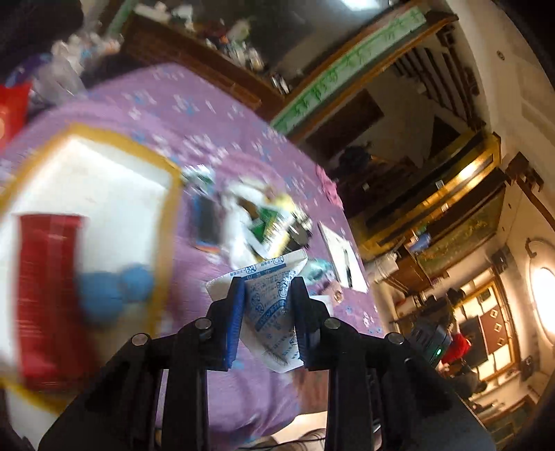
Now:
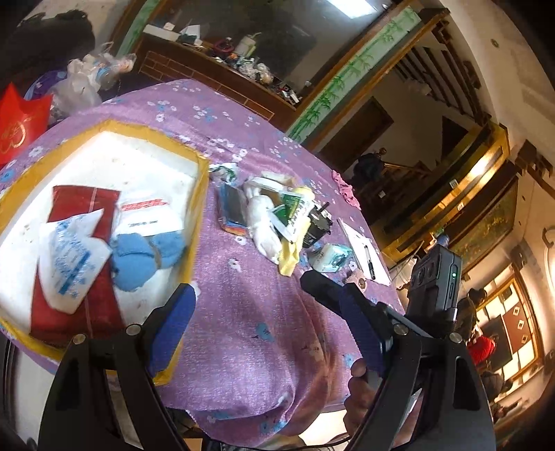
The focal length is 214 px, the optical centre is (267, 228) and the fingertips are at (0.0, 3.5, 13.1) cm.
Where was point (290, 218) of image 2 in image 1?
[266, 236]
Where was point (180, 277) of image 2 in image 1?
[149, 309]
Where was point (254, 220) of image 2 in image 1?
[228, 237]
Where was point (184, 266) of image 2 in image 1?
[153, 296]
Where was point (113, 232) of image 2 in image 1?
[80, 267]
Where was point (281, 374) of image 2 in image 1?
[252, 398]
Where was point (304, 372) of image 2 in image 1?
[274, 395]
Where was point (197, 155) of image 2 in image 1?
[169, 164]
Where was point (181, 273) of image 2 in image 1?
[150, 305]
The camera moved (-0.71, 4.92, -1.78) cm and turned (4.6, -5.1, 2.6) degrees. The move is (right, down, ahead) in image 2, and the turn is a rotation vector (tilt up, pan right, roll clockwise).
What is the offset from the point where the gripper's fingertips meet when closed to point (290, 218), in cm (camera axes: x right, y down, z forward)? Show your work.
Same point in image 1: (266, 236)
Lens distortion: small
With the camera's turn undone = (266, 236) rotated by (-4.6, 5.1, -2.6) degrees = (286, 253)
Parallax in y = 253 - 218 = 35 px
Pixels from centre = 253 - 228 = 25 px
Depth = (focal length * move down - pixels from centre * move ahead) / parallax = (214 * 4.92 - 25 * (-1.78)) / 35 = (1052.88 - (-44.5)) / 35 = 1097.38 / 35 = 31.4 cm
Right of the camera ≈ 3.4 cm
Down from the camera ≈ -1.3 cm
Offset = (right, down, depth) - fingertips = (3.4, -1.3, 31.4) - (0.0, 3.5, 13.1) = (3.4, -4.8, 18.3) cm
If I closed now, would that point be between the fingertips? no
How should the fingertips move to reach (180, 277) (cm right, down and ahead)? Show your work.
Same point in image 1: (149, 309)
Lens distortion: too large to triangulate
Depth by eye ≈ 15.9 cm
Right of the camera ≈ -6.9 cm
Down from the camera ≈ 3.9 cm
Offset = (right, down, depth) - fingertips = (-6.9, 3.9, 15.9) - (0.0, 3.5, 13.1) = (-6.9, 0.4, 2.8) cm
If I closed now, would that point be between the fingertips? no
